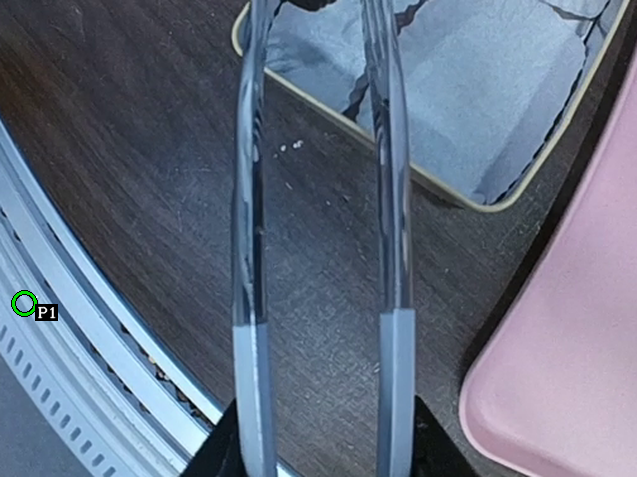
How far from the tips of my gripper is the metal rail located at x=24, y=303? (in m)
0.239 m
